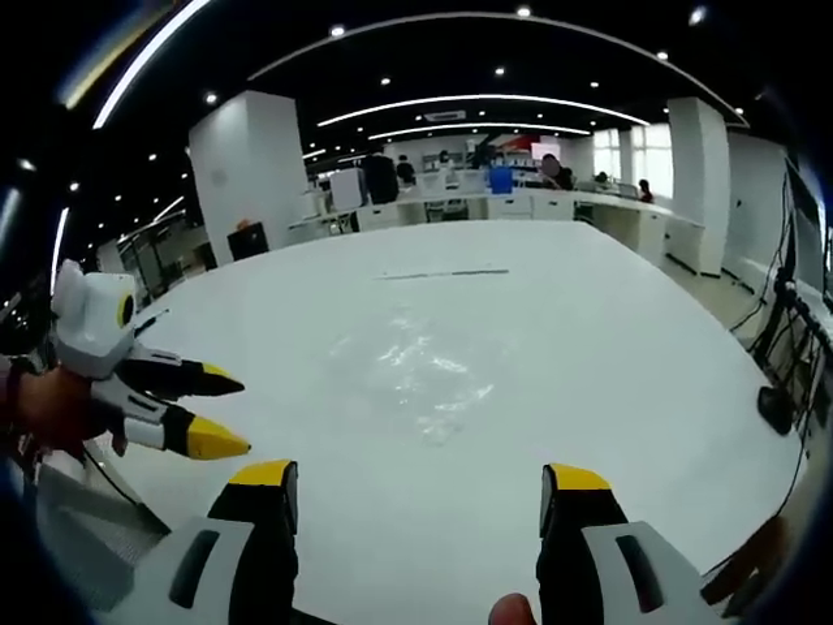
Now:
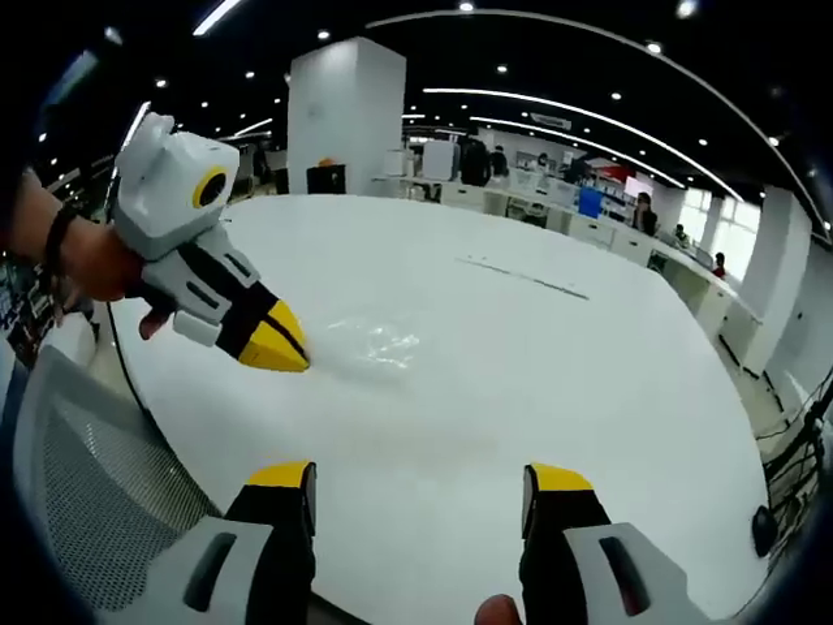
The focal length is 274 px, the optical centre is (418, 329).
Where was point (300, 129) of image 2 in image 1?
[210, 200]
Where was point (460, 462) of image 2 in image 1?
[409, 465]
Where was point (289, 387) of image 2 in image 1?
hidden
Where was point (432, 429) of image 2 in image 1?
[377, 442]
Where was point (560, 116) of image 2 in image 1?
[452, 109]
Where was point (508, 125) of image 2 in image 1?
[406, 133]
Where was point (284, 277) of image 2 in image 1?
[220, 350]
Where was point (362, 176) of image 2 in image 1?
[279, 228]
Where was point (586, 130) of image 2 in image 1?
[481, 114]
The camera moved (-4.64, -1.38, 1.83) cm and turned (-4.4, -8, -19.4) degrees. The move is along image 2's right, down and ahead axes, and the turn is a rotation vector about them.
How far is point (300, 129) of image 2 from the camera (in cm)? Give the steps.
Match in image 1: (210, 200)
Lens distortion: too large to triangulate
Depth by eye ≈ 196.1 cm
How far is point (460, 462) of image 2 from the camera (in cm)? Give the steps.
Match in image 1: (409, 465)
Lens distortion: too large to triangulate
Depth by eye ≈ 20.0 cm
